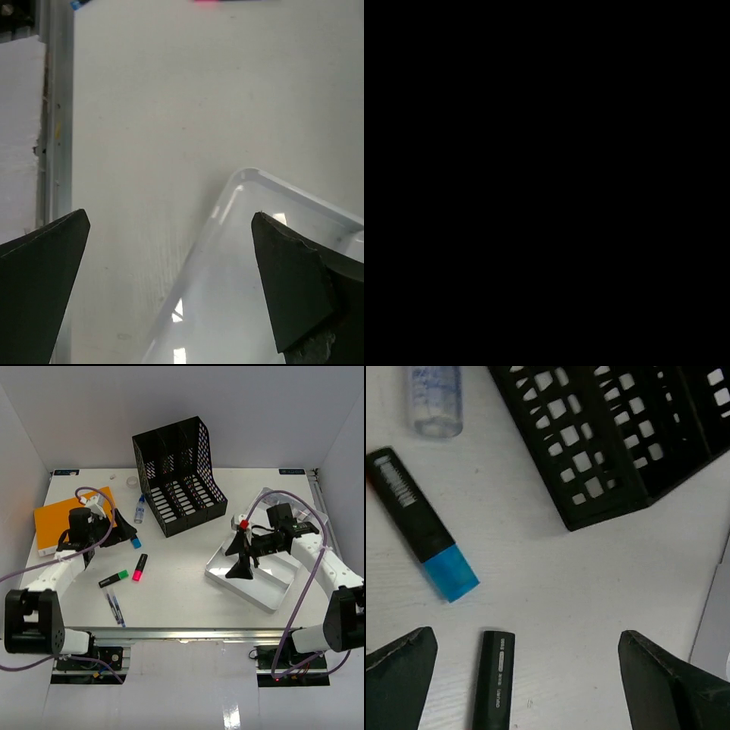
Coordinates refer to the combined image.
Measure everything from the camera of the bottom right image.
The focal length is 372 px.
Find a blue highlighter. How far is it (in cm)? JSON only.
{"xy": [419, 522], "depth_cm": 23.5}
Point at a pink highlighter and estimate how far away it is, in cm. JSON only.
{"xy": [492, 706], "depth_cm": 25.5}
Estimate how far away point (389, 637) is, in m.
0.236
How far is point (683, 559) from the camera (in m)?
0.392
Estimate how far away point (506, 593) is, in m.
0.281
